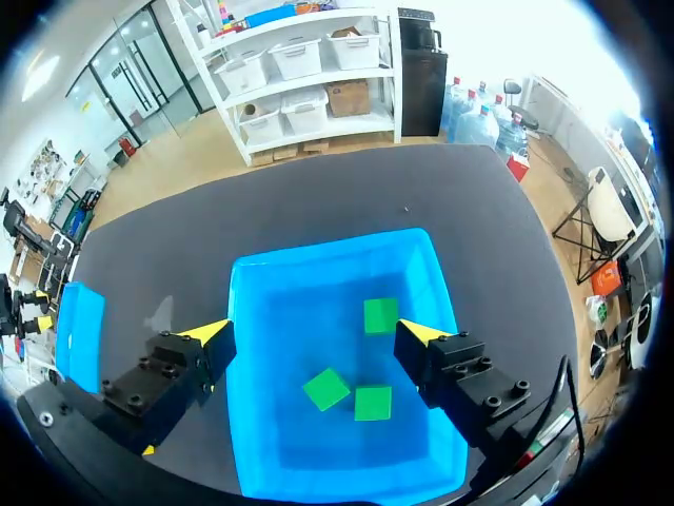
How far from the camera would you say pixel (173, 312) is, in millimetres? 254 mm
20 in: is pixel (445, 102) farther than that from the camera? Yes
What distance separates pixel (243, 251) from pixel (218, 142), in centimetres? 218.5 cm
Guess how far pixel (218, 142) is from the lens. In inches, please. 75.6 in
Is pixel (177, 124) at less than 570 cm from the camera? Yes
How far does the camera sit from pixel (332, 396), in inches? 5.8 in
